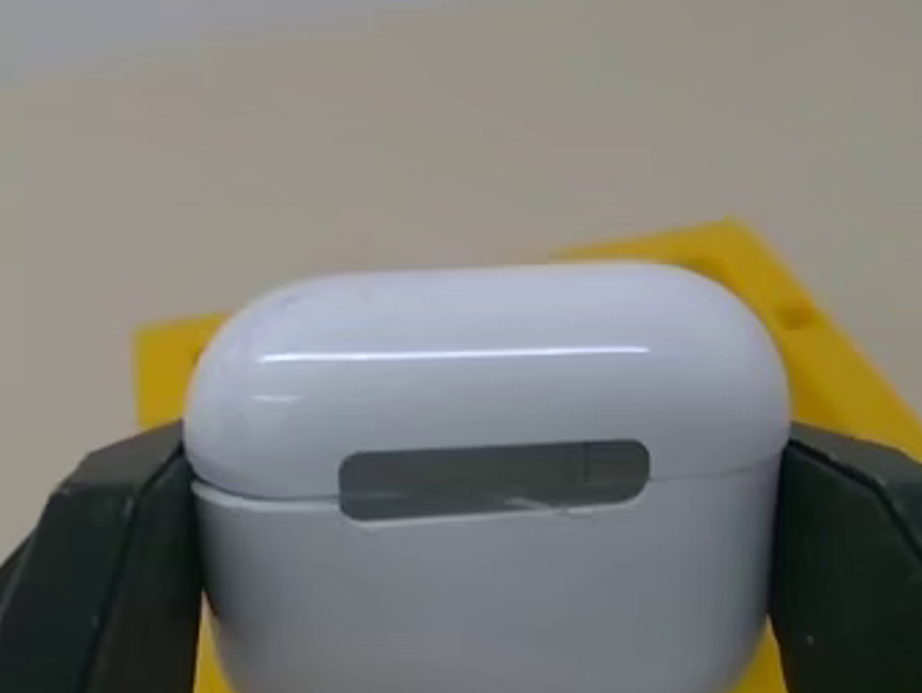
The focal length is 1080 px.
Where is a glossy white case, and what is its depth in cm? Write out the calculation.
Position in the image: (484, 492)
Opposite edges: (202, 524), (773, 491)
Size in the image = sqrt((773 - 202)^2 + (524 - 491)^2) = 572 px
Actual size: about 4.7 cm
Depth = focal length * actual size / size in the image = 1080 * 4.7 / 572 = 8.9 cm
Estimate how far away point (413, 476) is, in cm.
8.4
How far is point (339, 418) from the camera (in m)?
0.08
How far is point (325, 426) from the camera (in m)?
0.08
